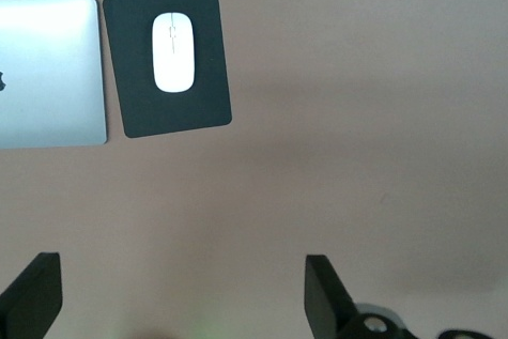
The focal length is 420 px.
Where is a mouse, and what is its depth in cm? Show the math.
Position in the image: (173, 29)
Edge pixels: (173, 13), (173, 92)
Size in pixels = 92 - 13 = 79 px
True size ≈ 11.2 cm
Depth = focal length × true size / size in pixels = 420 × 11.2 / 79 = 59.5 cm
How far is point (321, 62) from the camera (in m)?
0.631
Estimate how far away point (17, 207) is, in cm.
62.9
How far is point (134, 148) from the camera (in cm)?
62.9
